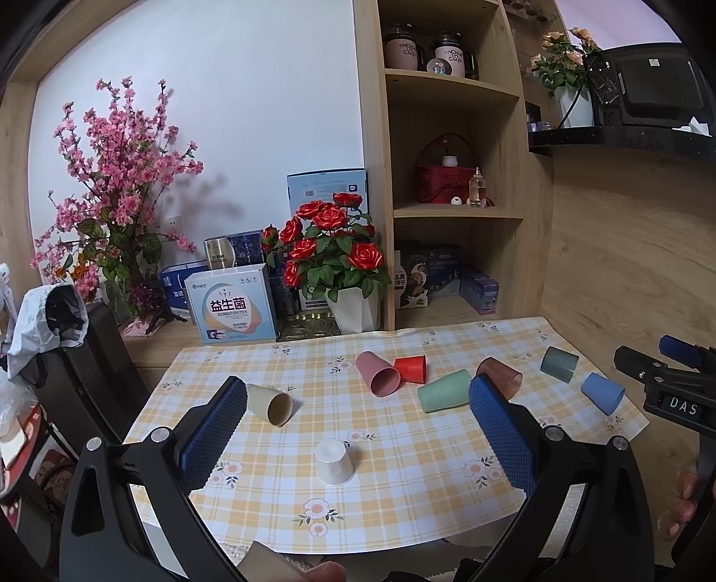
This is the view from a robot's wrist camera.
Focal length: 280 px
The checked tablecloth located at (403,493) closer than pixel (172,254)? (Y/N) Y
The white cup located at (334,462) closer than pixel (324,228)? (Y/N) Y
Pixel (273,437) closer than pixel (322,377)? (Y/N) Y
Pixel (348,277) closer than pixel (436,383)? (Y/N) N
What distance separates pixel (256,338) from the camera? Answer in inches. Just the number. 33.7
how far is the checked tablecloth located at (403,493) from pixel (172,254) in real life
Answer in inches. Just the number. 47.0
